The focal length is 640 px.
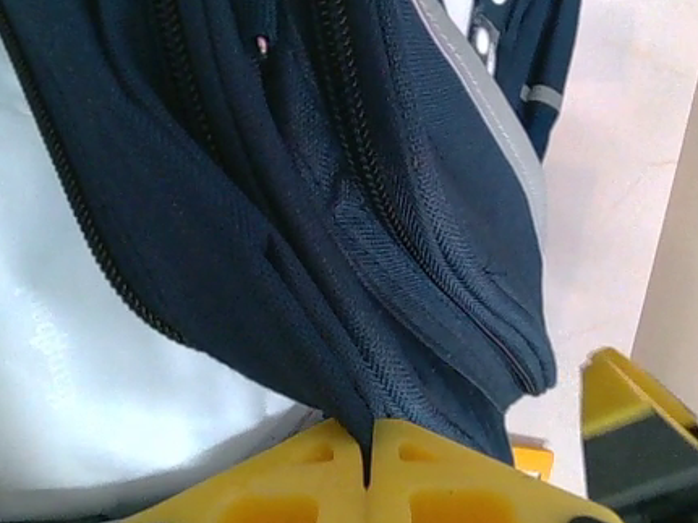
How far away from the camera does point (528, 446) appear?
1.919 ft

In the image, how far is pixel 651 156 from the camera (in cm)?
62.5

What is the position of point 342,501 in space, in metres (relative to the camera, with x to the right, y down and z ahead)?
(-0.001, 0.026, 0.070)

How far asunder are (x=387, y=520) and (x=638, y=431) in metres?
0.268

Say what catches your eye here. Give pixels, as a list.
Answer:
- bag (246, 151)

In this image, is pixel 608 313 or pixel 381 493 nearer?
pixel 381 493

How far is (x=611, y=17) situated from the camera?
529 millimetres

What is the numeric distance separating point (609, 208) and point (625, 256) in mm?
69

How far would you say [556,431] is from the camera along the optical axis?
616 mm

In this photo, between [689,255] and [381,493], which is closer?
[381,493]

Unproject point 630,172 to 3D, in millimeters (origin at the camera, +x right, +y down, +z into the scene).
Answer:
(272, -86, 604)

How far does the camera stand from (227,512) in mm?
71

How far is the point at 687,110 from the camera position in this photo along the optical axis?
0.652 meters

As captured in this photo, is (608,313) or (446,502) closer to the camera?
(446,502)

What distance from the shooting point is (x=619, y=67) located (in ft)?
1.821

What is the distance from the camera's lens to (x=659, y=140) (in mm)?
628

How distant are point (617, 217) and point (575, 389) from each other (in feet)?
0.562

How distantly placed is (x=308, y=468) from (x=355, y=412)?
0.014m
